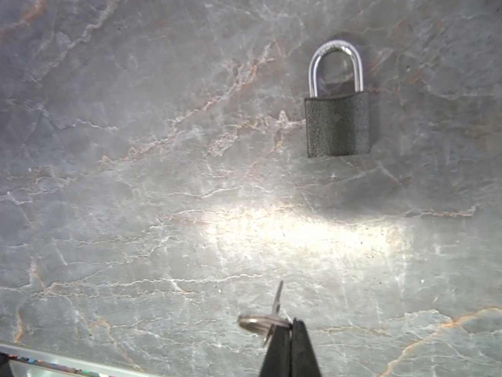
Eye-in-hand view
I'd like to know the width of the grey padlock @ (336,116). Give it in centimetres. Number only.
3.0
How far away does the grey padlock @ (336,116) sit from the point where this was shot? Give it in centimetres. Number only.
12.3
